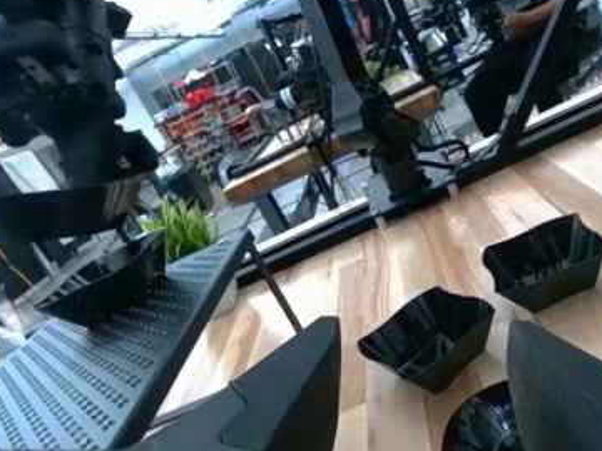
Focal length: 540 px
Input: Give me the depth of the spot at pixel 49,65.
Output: 467 mm
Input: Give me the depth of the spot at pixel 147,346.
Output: 365 mm
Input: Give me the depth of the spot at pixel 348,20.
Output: 684 mm
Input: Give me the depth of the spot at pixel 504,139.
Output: 712 mm
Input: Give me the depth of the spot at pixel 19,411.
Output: 366 mm
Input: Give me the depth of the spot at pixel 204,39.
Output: 4048 mm
